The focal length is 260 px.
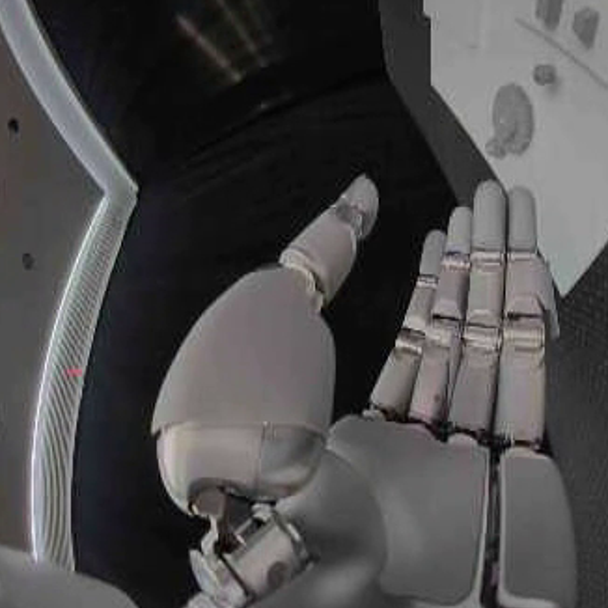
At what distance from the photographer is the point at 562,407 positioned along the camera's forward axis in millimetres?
190

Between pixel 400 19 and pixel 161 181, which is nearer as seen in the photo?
pixel 400 19

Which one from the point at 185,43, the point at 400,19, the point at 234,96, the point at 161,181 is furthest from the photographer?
the point at 161,181

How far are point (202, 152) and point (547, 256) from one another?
193.6 cm

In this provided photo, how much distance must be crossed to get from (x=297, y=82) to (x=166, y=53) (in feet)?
2.634

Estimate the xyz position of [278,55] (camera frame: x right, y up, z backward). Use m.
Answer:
(-0.186, 1.070, -1.142)

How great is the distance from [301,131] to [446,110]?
3.746ft

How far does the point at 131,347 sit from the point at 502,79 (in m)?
1.625

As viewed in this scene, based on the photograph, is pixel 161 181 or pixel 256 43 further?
pixel 161 181

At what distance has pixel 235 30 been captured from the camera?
1.031 m

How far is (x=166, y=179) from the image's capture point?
1698mm

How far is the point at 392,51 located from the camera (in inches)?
20.34

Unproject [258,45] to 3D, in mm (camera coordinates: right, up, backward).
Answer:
(-299, 1090, -1102)

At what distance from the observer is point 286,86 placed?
1.293 meters

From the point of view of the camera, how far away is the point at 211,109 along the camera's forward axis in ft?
4.623

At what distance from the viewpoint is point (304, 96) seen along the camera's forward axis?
133.3cm

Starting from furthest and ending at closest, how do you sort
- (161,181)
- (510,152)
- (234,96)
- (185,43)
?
(161,181) > (234,96) > (185,43) > (510,152)

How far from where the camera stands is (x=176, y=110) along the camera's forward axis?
1407mm

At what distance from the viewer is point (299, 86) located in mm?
1288

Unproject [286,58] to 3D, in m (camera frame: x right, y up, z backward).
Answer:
(-0.144, 1.065, -1.160)

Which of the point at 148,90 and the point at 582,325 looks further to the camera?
the point at 148,90

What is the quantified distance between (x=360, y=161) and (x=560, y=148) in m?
1.069

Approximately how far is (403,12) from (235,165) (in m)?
1.244
